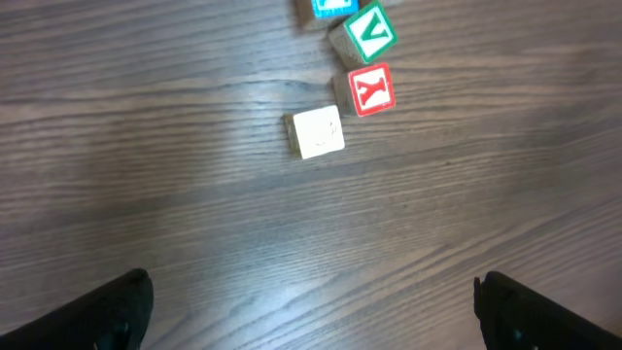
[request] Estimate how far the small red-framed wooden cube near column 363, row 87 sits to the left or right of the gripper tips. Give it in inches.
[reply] Right 1.4 in
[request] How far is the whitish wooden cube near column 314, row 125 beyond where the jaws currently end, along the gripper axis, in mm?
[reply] 128 mm
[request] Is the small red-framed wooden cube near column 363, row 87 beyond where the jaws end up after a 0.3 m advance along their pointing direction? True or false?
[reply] False
